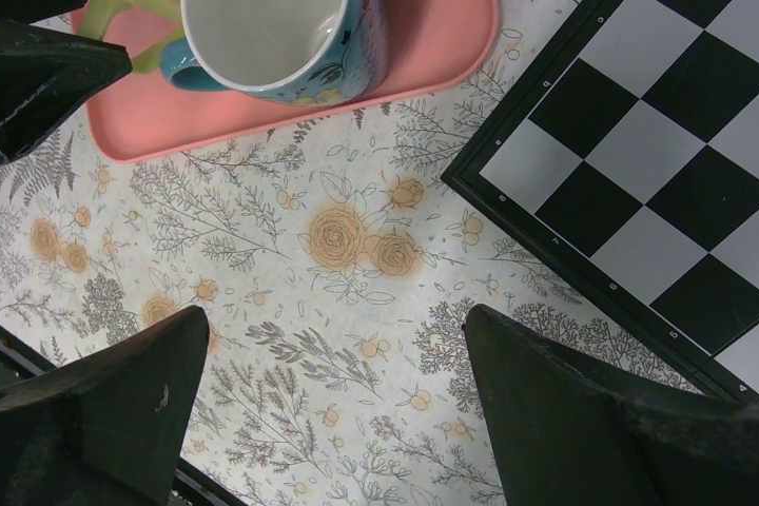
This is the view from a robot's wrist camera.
By how much should the gripper move forward to bring its tips level with the pink tray at column 152, row 120, in m?
Answer: 0.221 metres.
By how much should the gripper move forward to bring its tips level with the light blue cup at column 292, row 52, in m?
Answer: 0.187 metres.
aligned with the light blue cup at column 292, row 52 within 0.015 metres?
Answer: No.
Determine whether the pink tray at column 152, row 120 is positioned to the right of the gripper in the frame.
Answer: No.
